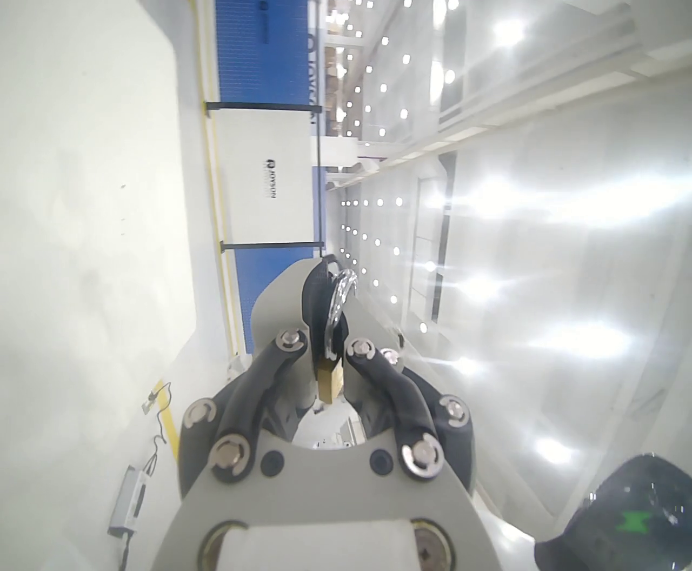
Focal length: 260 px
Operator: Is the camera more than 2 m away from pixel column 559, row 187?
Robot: yes
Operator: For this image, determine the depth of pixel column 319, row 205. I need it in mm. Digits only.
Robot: 2989
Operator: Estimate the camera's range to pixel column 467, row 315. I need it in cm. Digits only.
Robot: 525.7
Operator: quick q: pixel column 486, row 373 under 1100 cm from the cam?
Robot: yes
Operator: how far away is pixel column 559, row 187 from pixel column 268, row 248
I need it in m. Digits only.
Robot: 4.145
